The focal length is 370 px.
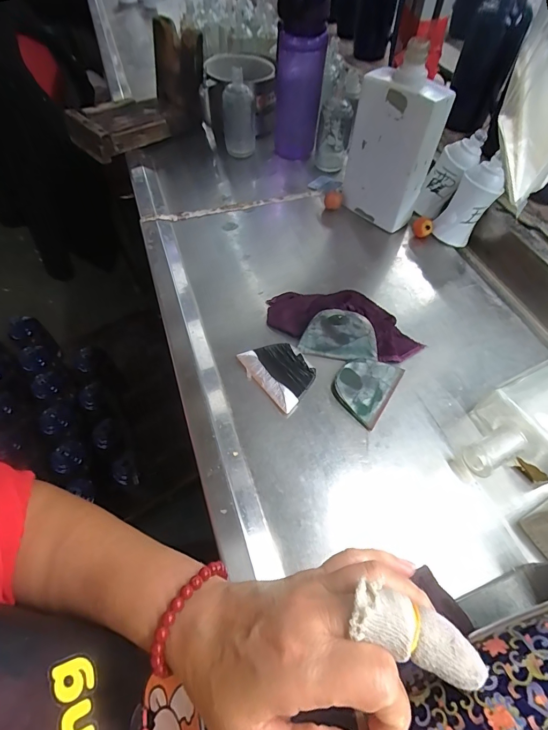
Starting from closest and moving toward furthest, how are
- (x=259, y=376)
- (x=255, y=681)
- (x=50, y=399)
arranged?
(x=255, y=681), (x=259, y=376), (x=50, y=399)

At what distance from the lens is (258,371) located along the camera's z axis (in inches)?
15.66

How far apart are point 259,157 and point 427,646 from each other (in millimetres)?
722

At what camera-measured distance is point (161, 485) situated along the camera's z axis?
0.895 m

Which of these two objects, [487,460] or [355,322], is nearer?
[487,460]

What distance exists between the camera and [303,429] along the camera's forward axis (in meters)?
0.365

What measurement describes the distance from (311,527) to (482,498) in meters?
0.161

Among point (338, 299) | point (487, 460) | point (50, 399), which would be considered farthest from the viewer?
point (50, 399)

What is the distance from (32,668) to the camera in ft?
0.592

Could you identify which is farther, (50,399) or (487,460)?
(50,399)

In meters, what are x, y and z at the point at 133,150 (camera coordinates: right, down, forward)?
(-0.257, -0.391, 0.674)

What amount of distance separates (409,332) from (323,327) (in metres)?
0.109

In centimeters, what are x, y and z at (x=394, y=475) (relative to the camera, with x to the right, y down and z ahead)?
(11.3, 10.4, 34.6)

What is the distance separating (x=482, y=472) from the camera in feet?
1.067

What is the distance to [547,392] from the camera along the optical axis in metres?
0.345

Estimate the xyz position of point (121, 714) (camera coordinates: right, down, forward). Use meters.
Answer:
(-0.083, 0.191, 0.202)

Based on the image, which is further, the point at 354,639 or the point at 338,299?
the point at 338,299

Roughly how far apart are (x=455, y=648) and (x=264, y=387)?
0.865 feet

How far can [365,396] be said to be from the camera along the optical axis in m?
0.382

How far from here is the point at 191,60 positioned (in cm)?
63.0

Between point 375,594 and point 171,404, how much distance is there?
921 millimetres

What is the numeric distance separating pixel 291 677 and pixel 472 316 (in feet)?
1.432

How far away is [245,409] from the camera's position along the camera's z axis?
38.2 centimetres
